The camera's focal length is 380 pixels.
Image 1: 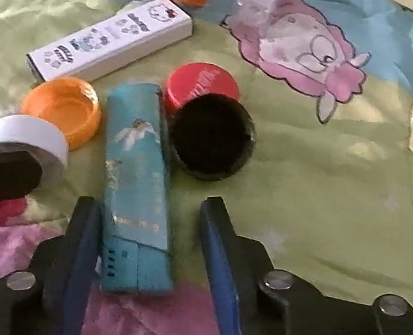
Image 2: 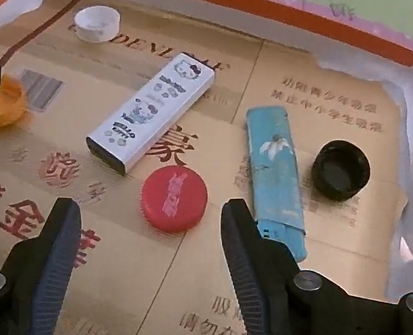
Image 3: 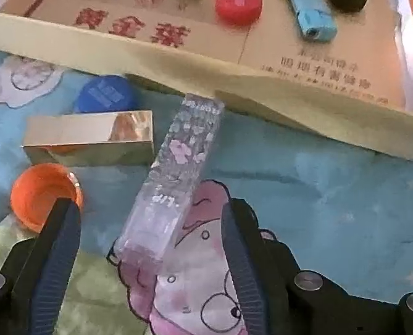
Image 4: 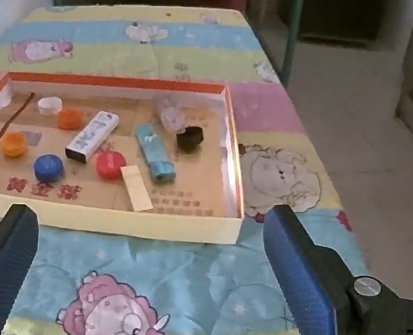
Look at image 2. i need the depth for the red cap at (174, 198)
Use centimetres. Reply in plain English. The red cap at (174, 198) lies at roughly 16.7cm from the camera.
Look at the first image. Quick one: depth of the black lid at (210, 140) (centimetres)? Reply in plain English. The black lid at (210, 140) sits 13.0cm from the camera.
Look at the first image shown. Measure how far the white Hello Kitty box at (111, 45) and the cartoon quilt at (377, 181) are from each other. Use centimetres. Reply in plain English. As the crow flies, the white Hello Kitty box at (111, 45) to the cartoon quilt at (377, 181) is 12.9cm.
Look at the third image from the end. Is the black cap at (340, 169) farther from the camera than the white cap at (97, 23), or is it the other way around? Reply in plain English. Of the two, the black cap at (340, 169) and the white cap at (97, 23), the farther is the white cap.
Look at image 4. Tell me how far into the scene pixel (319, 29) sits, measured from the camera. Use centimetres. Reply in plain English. The depth of pixel (319, 29) is 214.2cm.
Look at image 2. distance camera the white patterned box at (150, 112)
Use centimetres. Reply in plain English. The camera sees the white patterned box at (150, 112) at a depth of 18.9cm.
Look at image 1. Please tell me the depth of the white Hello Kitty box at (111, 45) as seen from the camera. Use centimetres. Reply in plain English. The range from the camera to the white Hello Kitty box at (111, 45) is 15.8cm.
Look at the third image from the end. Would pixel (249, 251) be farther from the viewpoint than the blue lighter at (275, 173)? no
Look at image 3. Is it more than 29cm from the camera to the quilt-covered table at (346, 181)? no
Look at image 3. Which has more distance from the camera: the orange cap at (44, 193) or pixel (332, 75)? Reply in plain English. Looking at pixel (332, 75) and the orange cap at (44, 193), the one further back is pixel (332, 75).
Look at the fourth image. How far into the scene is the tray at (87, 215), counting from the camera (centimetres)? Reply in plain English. The z-distance from the camera to the tray at (87, 215) is 30.1cm.
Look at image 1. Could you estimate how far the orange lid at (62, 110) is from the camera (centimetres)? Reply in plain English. As far as I can tell, the orange lid at (62, 110) is 14.1cm from the camera.
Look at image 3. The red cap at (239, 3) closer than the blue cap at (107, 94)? no
